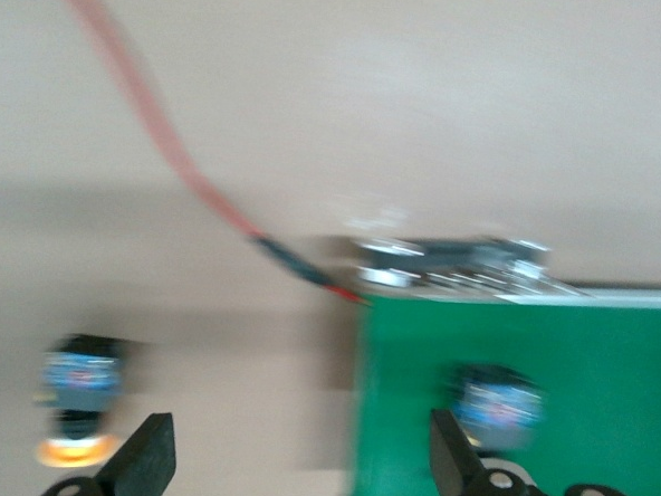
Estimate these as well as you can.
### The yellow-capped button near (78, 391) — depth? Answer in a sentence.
The distance between the lens and the yellow-capped button near (78, 391) is 26.9 cm.

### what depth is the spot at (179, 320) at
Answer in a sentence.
The picture puts the spot at (179, 320) at a depth of 29.6 cm.

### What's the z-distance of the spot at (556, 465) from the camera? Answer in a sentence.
Relative to the camera, the spot at (556, 465) sits at a depth of 27.6 cm.

